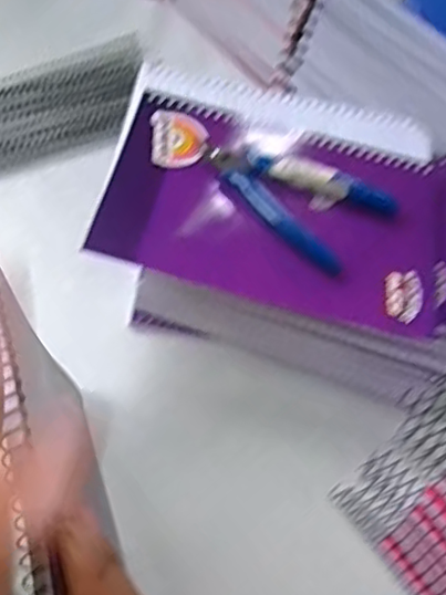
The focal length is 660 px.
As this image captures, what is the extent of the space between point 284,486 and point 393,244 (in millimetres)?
155

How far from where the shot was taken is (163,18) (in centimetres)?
64.9

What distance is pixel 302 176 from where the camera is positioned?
16.39 inches

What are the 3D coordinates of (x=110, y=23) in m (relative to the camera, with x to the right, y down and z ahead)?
(-0.105, -0.247, 0.641)

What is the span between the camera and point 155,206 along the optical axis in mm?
392

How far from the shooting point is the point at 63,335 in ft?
1.354

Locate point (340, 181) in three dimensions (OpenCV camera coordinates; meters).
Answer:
(0.068, -0.066, 0.415)

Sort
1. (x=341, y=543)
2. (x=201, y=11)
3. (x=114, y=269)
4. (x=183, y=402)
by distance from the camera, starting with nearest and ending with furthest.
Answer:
(x=341, y=543), (x=183, y=402), (x=114, y=269), (x=201, y=11)

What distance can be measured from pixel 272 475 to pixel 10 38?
0.461 m

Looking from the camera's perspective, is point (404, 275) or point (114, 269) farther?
point (114, 269)

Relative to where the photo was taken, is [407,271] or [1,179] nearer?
[407,271]

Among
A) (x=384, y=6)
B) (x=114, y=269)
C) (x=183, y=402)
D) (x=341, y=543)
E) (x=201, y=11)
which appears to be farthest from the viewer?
(x=201, y=11)

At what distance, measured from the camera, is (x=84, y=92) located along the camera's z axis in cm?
54.7

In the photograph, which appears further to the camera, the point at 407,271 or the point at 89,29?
the point at 89,29

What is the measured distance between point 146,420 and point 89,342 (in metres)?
0.064

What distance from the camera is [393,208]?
0.418 meters

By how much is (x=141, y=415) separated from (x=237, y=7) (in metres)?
0.366

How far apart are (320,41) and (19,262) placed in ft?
0.933

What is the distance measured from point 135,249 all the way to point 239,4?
30.8 centimetres

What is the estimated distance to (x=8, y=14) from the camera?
2.047 feet

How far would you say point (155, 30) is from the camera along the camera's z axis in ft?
2.125

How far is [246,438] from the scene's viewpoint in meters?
0.395

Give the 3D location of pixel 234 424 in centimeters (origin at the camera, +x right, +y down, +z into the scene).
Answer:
(0.6, 7.8, 39.9)
